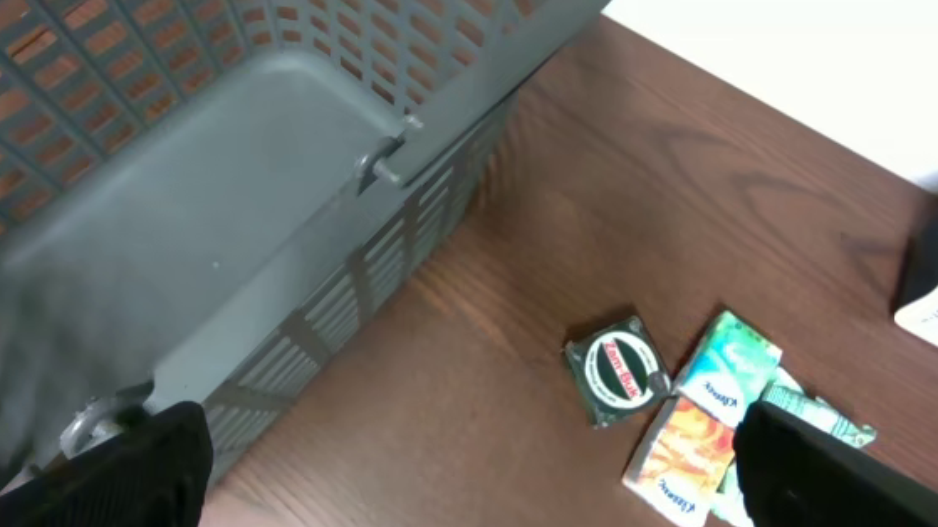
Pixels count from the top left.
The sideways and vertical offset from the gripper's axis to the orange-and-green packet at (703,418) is 16.7 centimetres to the right and 21.0 centimetres down.
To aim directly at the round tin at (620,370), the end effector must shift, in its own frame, down.
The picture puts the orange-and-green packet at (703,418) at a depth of 38.5 centimetres.
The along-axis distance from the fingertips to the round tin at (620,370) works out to 24.7 centimetres.
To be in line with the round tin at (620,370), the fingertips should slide 11.1 centimetres to the right.
